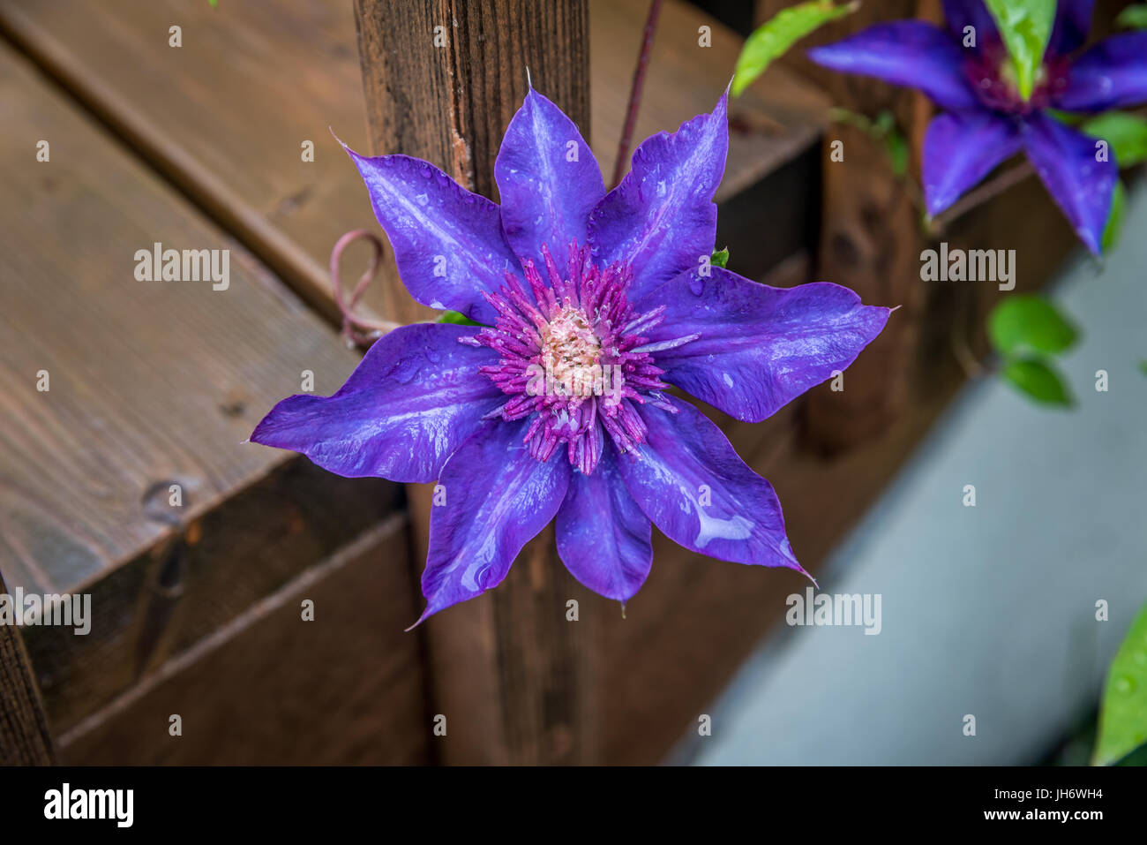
* **the flower center @ (573, 358) width across:** 1.8 inches
* **the green leaf @ (1029, 326) span across:** 0.8 inches
* **deeper of the curled tendril @ (347, 308) and the purple clematis flower @ (573, 360):** The curled tendril
